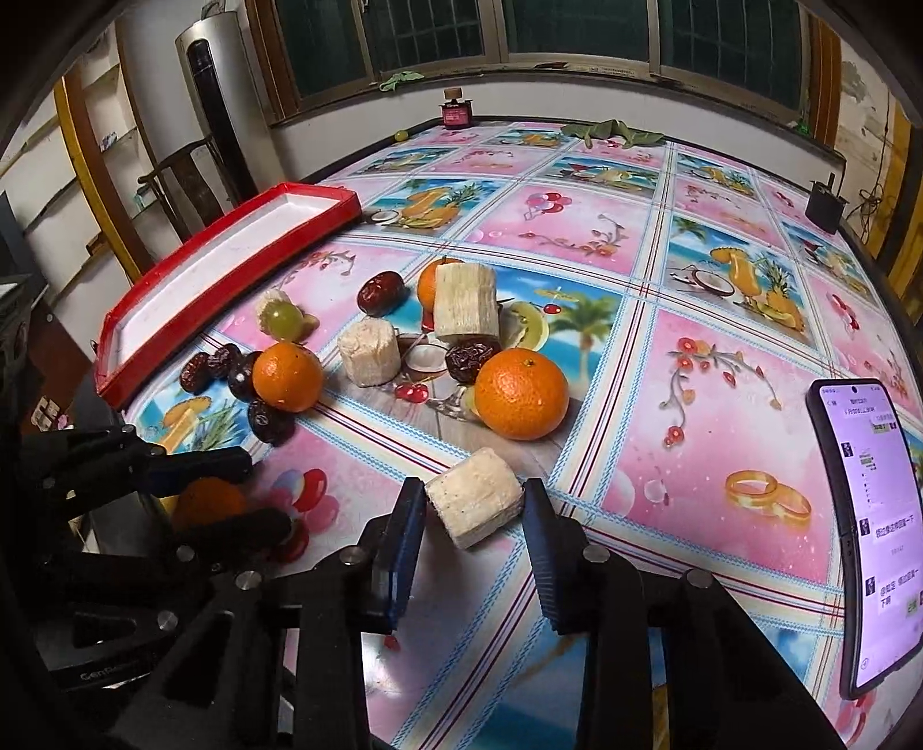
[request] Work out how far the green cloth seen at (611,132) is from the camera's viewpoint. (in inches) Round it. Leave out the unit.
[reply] 17
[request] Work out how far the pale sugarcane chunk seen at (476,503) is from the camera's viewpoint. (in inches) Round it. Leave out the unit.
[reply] 4
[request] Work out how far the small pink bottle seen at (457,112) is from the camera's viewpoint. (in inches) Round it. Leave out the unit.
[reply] 20
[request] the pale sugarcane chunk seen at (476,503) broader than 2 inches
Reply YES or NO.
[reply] NO
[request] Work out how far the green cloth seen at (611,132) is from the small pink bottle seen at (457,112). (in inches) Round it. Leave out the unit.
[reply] 11
